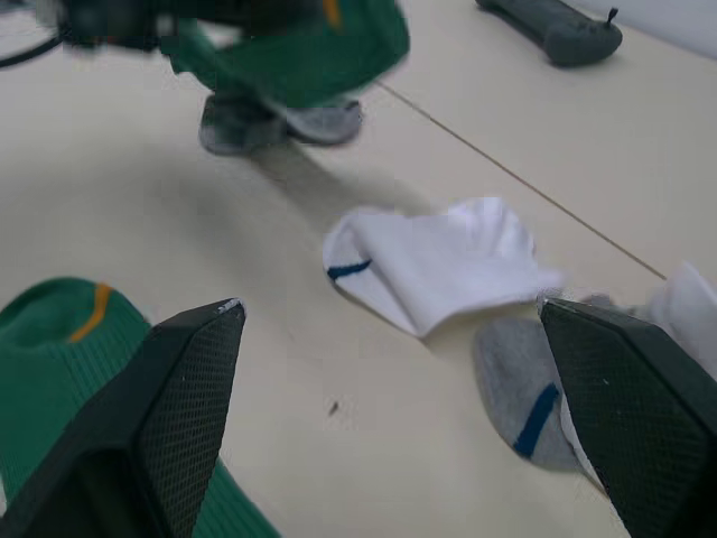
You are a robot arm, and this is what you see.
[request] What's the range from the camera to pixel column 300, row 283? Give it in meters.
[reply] 0.261 meters
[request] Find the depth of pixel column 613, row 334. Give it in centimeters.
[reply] 7.6 centimeters
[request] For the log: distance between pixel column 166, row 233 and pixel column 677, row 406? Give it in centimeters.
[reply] 28.2 centimeters
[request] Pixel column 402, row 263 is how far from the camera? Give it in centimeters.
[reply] 27.3 centimeters
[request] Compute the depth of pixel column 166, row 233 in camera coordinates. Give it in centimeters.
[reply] 28.3 centimeters
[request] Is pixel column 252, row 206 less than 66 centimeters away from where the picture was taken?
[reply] Yes
